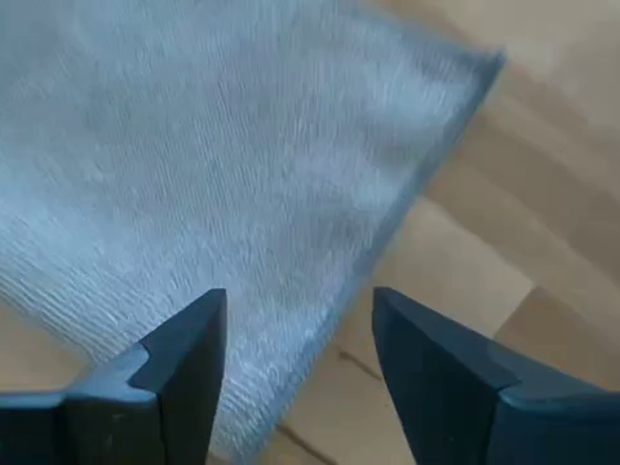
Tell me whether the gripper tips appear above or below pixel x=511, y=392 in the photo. above
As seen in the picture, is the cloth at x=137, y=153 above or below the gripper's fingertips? above
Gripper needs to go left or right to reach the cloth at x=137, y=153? left
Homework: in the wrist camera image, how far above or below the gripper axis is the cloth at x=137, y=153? up: 3.0 cm
